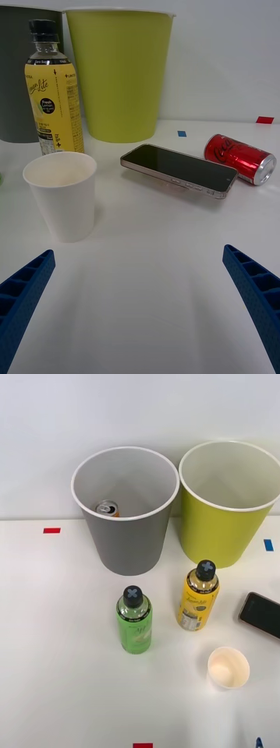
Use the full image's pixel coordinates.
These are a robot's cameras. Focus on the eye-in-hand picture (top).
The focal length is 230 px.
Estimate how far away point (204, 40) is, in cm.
52.1
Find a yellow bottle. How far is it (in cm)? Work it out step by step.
Position in the image: (54, 93)
Edges: (28, 90), (77, 84)
Size in pixels = √((77 - 28)² + (90 - 84)²) = 49 px
True size ≈ 6.1 cm
Distance from the camera = focal length × true size / size in pixels = 230 × 6.1 / 49 = 28.6 cm
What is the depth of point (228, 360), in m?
0.167
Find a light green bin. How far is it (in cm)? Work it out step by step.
Position in the image: (120, 76)
Edges: (119, 10), (119, 142)
Size in pixels = 142 - 10 = 132 px
True size ≈ 22.6 cm
Distance from the camera = focal length × true size / size in pixels = 230 × 22.6 / 132 = 39.4 cm
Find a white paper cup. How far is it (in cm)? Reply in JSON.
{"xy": [60, 196], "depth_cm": 20.8}
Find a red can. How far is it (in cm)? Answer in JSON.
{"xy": [238, 159], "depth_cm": 36.0}
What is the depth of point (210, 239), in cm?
26.8
